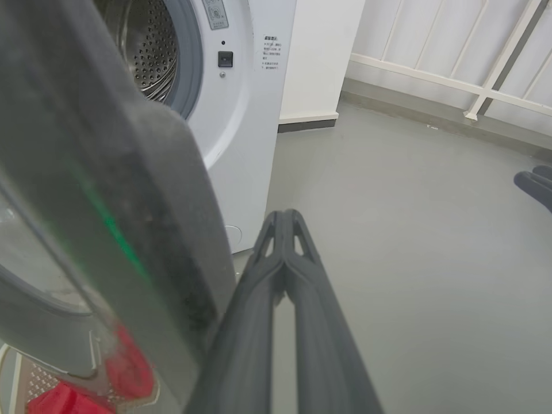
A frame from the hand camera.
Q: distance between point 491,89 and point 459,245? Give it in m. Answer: ~1.26 m
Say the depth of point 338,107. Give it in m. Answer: ~1.58 m
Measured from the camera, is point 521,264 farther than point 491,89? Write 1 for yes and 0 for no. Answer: 0
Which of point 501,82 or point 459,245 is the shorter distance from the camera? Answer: Point 459,245
